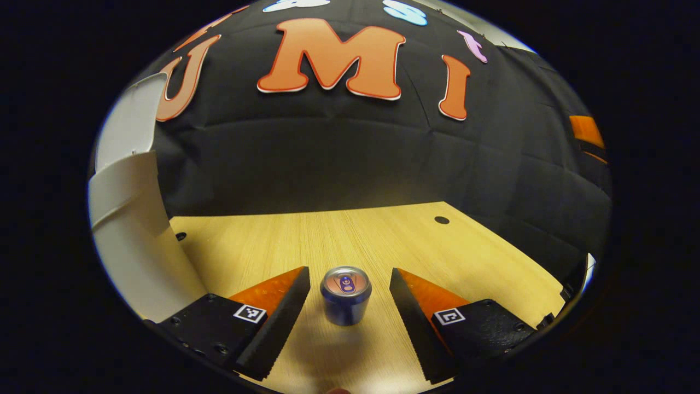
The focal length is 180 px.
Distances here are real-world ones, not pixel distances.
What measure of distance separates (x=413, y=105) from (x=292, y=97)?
0.329 meters

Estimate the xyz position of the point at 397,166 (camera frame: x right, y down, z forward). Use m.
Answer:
(0.152, -0.119, 0.520)

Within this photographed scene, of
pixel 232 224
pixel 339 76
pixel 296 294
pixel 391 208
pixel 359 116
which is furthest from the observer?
pixel 391 208

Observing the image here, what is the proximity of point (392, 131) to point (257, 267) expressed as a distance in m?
0.526

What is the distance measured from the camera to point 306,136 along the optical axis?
40.2 cm

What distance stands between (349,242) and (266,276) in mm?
232

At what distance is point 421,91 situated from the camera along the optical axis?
1.247 ft

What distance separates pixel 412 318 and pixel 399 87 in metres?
0.526

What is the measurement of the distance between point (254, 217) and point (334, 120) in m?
0.422

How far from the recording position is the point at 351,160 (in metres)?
0.476

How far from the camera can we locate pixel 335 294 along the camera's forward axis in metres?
0.167

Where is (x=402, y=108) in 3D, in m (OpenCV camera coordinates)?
(0.148, -0.288, 0.408)

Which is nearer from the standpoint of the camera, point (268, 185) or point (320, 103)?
point (320, 103)

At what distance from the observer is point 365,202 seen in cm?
60.5

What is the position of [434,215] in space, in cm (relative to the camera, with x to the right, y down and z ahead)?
(32.1, 6.6, 59.9)

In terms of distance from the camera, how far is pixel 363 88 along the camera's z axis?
0.359 m

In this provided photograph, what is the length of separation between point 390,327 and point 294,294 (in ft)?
0.754

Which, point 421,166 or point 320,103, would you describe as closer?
point 320,103

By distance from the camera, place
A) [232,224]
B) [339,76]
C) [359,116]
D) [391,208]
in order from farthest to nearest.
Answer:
[391,208], [232,224], [359,116], [339,76]

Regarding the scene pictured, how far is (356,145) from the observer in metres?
0.454

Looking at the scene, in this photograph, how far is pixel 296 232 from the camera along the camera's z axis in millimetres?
475

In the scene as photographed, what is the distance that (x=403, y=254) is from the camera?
405 millimetres

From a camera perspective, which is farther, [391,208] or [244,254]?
[391,208]
